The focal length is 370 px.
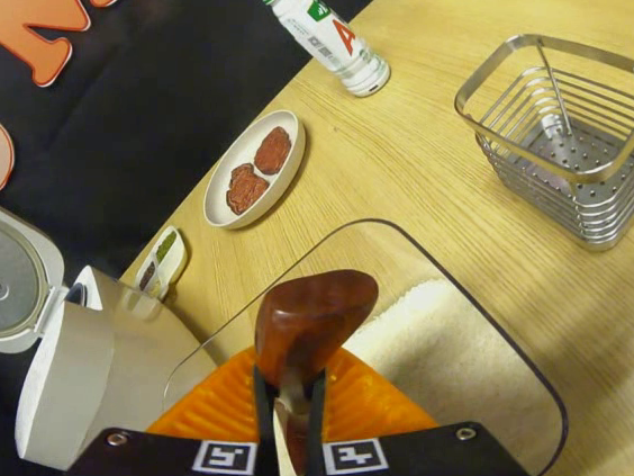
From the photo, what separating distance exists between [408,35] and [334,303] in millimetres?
482

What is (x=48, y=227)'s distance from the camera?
731 mm

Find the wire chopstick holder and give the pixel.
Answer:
[563,140]

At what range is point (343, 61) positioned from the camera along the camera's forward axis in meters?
0.358

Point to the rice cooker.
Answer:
(57, 369)

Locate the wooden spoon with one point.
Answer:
(311,319)

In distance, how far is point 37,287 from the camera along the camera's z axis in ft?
1.246

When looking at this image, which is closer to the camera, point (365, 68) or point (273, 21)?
point (365, 68)

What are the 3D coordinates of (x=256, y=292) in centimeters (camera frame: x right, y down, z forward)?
(-6.5, 6.9, 38.8)

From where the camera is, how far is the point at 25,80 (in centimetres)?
46.5

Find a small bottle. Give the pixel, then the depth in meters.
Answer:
(334, 36), 0.329 meters

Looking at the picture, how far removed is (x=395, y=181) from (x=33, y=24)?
28.31 inches

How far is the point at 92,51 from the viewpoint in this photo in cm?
48.6

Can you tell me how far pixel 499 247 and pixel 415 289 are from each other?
0.227 ft

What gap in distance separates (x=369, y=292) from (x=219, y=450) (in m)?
0.056

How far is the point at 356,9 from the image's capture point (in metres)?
0.586

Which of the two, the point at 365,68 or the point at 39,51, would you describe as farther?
the point at 39,51

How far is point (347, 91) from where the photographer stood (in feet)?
1.478

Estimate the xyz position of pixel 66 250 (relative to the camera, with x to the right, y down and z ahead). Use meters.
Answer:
(-0.672, 0.066, 0.800)

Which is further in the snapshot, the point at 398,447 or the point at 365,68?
the point at 365,68

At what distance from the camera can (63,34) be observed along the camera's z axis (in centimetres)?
43.5
